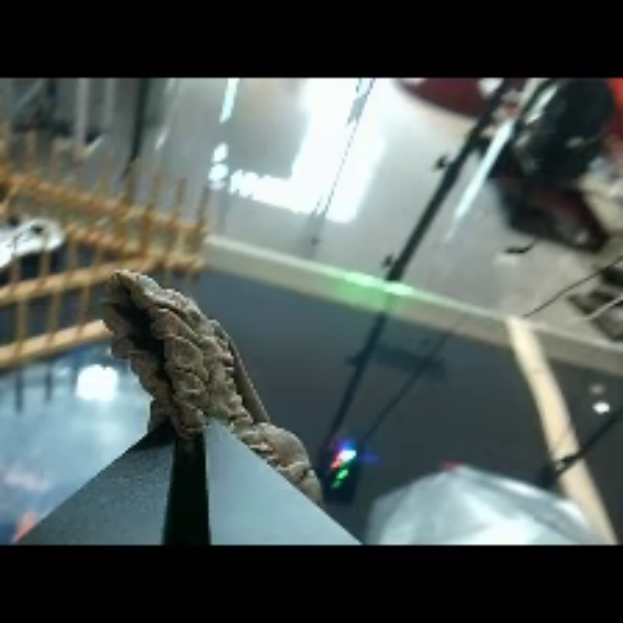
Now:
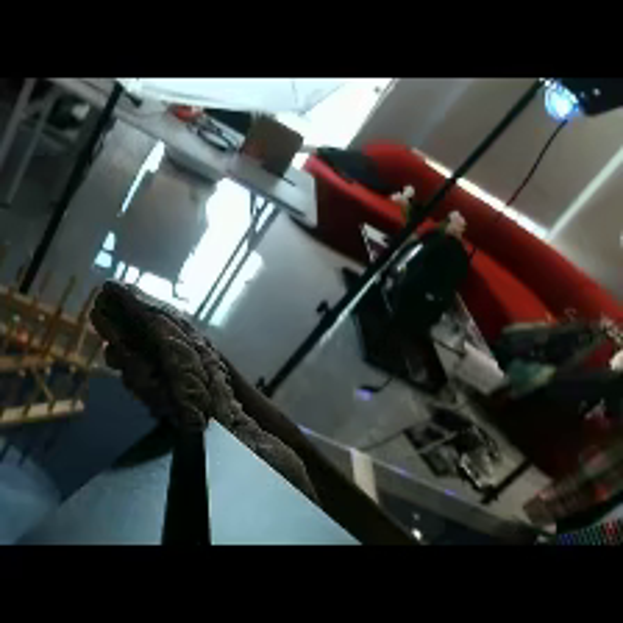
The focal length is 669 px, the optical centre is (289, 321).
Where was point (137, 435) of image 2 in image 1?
[257, 323]
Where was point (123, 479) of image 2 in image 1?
on the gripper
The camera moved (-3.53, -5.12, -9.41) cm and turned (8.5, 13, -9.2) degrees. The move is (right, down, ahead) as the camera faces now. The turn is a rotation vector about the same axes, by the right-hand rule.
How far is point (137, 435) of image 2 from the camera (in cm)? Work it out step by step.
In image 1: (257, 323)
Lens distortion: small
Without the rotation = (257, 323) rotated by (-8.5, -13, 9.2) degrees = (91, 407)
Shift in x = 91 - 137 = -46 px
Pixels from centre = 91 - 289 = -198 px
Depth = (focal length × move right - pixels from centre × move ahead) / shift = (669 × (-3.53) - (-198) × (-9.41)) / (-46) = (-2361.57 - 1863.18) / (-46) = -4224.75 / (-46) = 91.8 cm
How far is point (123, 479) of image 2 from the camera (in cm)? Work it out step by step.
In image 1: it moves with the camera, so can't triangulate
Estimated depth ≈ 12.3 cm
